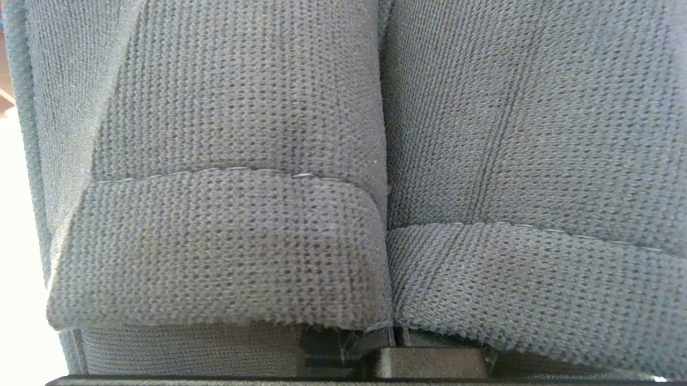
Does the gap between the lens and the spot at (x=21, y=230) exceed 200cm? no
